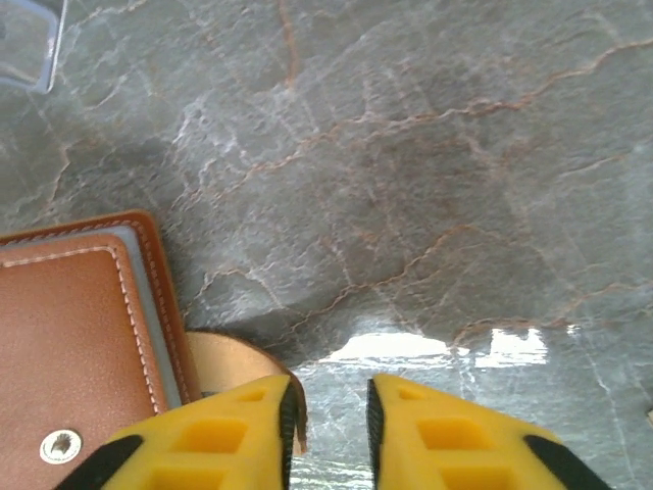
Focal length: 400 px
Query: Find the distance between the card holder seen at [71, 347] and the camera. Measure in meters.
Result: 0.100 meters
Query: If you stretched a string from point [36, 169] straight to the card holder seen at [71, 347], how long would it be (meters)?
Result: 0.064 meters
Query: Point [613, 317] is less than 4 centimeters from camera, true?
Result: no
